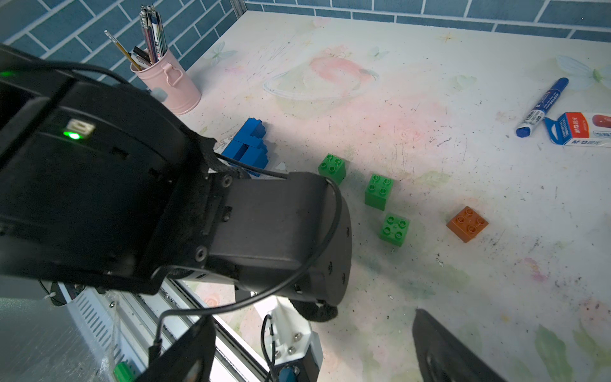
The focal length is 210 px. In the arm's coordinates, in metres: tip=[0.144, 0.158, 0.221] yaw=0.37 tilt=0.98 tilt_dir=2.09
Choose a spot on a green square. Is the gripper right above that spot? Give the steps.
Green square: at (393, 232)
Spot straight below the gripper: (347, 322)
Error right in the picture ≈ 0.074 m
Error up in the picture ≈ 0.101 m
Picture right, in the arm's axes = (cos(yaw), sin(yaw)) = (cos(0.37), sin(0.37)) = (0.932, 0.362)
Picture up, in the arm's axes = (-sin(yaw), cos(yaw)) = (-0.362, 0.932)
Move = error right × picture right + error up × picture up = 0.074 × (0.932, 0.362) + 0.101 × (-0.362, 0.932) = (0.032, 0.121) m
Goal = tip + move = (0.144, 0.158) + (0.032, 0.121) = (0.176, 0.279) m
Distance to move = √(0.032² + 0.121²) = 0.125 m
Lined up (within 0.02 m)? 0.125 ≥ 0.02, so no
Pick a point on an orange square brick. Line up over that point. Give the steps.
Orange square brick: at (467, 223)
Spot straight below the gripper: (347, 322)
Error right in the picture ≈ 0.166 m
Error up in the picture ≈ 0.106 m
Picture right, in the arm's axes = (cos(yaw), sin(yaw)) = (cos(0.37), sin(0.37)) = (0.932, 0.362)
Picture up, in the arm's axes = (-sin(yaw), cos(yaw)) = (-0.362, 0.932)
Move = error right × picture right + error up × picture up = 0.166 × (0.932, 0.362) + 0.106 × (-0.362, 0.932) = (0.116, 0.159) m
Goal = tip + move = (0.144, 0.158) + (0.116, 0.159) = (0.260, 0.317) m
Distance to move = √(0.116² + 0.159²) = 0.197 m
Lined up to begin with (within 0.02 m)? 0.197 ≥ 0.02, so no
